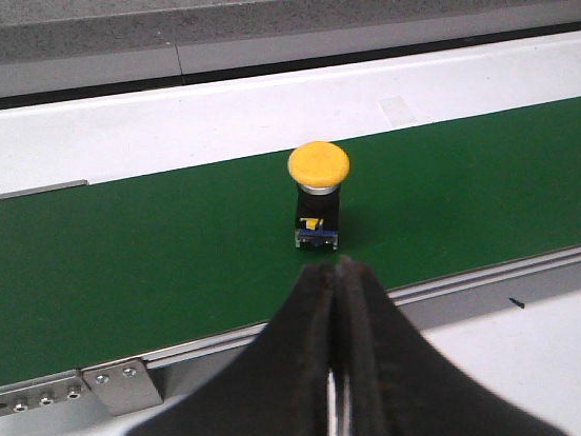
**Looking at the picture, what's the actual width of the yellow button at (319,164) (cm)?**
around 3.7 cm

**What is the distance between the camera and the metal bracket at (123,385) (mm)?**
around 322 mm

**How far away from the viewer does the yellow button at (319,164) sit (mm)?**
around 314 mm

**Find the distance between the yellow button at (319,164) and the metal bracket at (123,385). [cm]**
around 18.3 cm

